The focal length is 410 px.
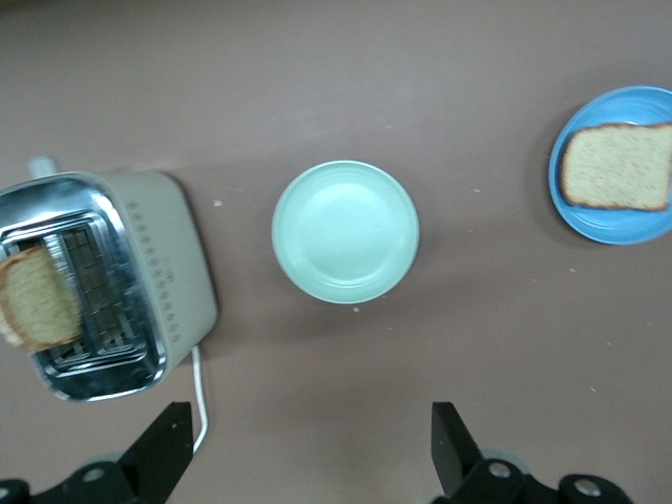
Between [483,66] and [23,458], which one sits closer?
[483,66]

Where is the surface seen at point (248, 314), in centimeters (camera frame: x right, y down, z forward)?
(-13.9, 8.9, 62.2)

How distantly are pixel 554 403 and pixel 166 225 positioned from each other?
621mm

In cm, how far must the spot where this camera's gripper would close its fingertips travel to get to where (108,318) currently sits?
37.4

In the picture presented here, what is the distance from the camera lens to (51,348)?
0.441m

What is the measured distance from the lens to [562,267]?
578 mm

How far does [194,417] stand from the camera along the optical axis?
2.180 feet

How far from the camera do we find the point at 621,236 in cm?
54.4

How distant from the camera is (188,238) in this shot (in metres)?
0.557

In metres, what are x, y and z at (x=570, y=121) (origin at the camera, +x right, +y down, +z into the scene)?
(0.299, -0.175, 0.521)

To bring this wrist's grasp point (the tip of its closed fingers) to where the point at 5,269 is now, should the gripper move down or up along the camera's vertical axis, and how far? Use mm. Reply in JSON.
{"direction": "up", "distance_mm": 50}

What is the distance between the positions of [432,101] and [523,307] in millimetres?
322

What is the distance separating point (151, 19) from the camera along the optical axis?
1.774 ft

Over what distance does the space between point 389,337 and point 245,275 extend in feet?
0.774

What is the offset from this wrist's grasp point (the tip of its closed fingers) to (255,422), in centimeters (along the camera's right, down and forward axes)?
(-12.6, 20.9, 49.7)

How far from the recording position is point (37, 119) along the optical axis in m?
0.578

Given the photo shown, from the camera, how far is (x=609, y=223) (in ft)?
1.808

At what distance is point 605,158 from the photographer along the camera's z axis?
0.519 meters

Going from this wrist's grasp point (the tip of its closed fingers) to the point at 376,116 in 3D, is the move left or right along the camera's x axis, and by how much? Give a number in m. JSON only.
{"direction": "right", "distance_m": 0.061}

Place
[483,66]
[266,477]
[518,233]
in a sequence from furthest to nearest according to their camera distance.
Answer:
1. [266,477]
2. [518,233]
3. [483,66]

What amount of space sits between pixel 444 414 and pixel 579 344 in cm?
56.8

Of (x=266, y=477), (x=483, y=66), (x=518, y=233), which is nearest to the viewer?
(x=483, y=66)

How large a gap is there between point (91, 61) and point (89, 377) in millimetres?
423

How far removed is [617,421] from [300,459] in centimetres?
50.4

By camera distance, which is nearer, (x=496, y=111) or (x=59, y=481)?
(x=496, y=111)

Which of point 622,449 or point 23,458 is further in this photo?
point 23,458

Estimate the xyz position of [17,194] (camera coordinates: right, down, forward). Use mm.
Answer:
(-330, -63, 413)
